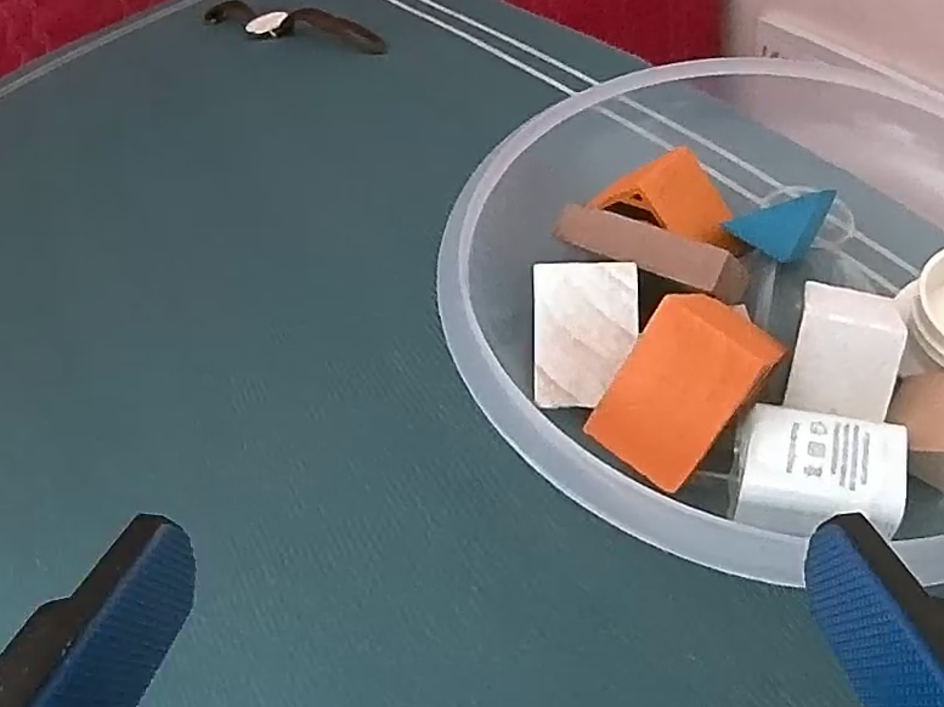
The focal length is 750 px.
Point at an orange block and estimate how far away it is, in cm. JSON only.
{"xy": [699, 361], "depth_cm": 17.6}
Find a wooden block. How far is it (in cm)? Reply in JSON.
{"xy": [611, 235], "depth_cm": 22.9}
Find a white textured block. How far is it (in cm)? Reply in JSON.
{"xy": [848, 350], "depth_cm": 18.4}
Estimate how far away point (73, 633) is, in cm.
7.2
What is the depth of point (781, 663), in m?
0.16
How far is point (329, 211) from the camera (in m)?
0.30
